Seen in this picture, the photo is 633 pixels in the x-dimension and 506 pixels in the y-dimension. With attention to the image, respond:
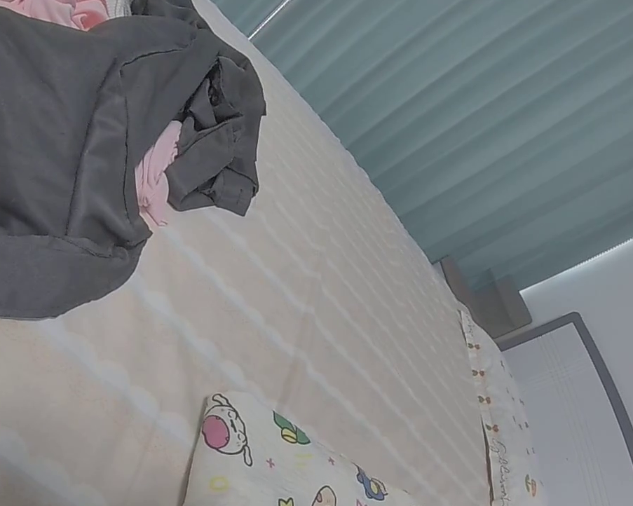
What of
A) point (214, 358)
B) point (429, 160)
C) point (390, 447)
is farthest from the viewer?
point (429, 160)

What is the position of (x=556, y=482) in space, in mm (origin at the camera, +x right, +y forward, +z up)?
(861, 988, -701)

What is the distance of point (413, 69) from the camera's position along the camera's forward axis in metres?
1.352

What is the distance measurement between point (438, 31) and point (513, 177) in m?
0.653

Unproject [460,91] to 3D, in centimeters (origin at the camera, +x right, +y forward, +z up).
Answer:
(55.9, 137.6, 62.5)

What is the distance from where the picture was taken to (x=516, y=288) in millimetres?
1781

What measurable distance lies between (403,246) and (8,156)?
1.071 m

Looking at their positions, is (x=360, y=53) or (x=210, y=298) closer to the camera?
(x=210, y=298)

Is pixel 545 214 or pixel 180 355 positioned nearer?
pixel 180 355

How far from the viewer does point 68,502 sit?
0.430ft

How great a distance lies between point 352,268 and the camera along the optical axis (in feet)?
2.172

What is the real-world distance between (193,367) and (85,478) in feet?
0.396

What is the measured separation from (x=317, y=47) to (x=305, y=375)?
131.7cm

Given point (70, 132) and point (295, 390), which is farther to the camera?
point (295, 390)

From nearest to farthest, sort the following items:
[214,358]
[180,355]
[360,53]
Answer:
[180,355] → [214,358] → [360,53]

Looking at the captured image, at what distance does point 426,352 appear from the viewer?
79.2cm

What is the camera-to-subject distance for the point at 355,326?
54.2 cm

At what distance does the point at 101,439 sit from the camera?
0.553ft

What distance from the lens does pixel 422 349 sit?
0.778 m

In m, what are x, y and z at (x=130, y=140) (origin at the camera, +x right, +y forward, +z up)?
(-0.134, 0.250, 0.090)

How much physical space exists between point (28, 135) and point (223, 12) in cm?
138.8

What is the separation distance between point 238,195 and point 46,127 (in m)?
0.259

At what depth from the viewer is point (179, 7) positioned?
39.3cm
